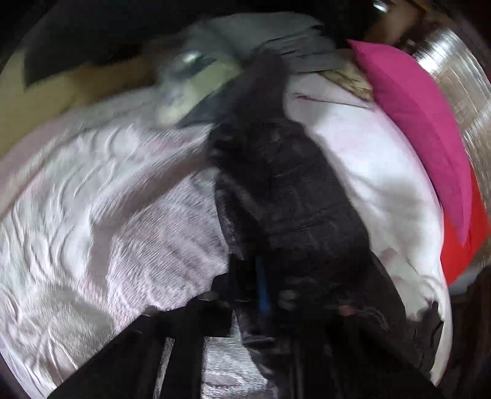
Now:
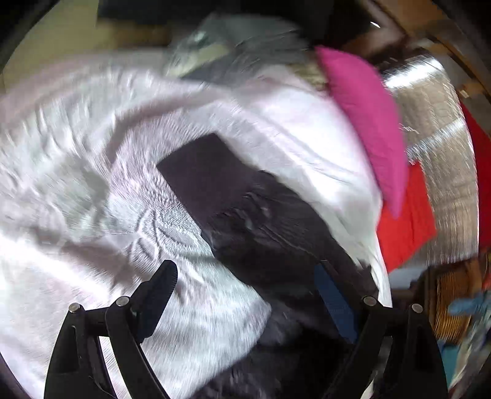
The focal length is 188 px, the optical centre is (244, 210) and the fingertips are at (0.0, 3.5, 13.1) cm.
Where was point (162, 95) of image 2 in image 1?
[155, 161]
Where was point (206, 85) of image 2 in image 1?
[220, 127]
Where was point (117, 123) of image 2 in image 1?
[93, 229]
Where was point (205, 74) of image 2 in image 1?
[216, 109]
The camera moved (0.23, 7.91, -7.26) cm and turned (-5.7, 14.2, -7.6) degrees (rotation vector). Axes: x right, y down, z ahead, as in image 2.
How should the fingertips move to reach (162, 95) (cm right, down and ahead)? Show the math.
Match in image 1: (155, 161)
Lens distortion: too large to triangulate
Depth by eye ≈ 18.9 cm
Right of the camera ≈ -10.4 cm
Down from the camera ≈ -14.5 cm
From the fingertips = (right, down, depth) − fingertips = (-10.4, -14.5, 18.9) − (0.0, 3.5, 13.1) = (-10.4, -18.0, 5.8) cm
Between the fingers? no
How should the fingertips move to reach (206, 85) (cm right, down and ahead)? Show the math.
Match in image 1: (220, 127)
Lens distortion: too large to triangulate
Depth by eye ≈ 23.3 cm
Right of the camera ≈ -5.6 cm
Down from the camera ≈ -18.7 cm
From the fingertips = (right, down, depth) − fingertips = (-5.6, -18.7, 23.3) − (0.0, 3.5, 13.1) = (-5.6, -22.2, 10.2) cm
Between the fingers? no
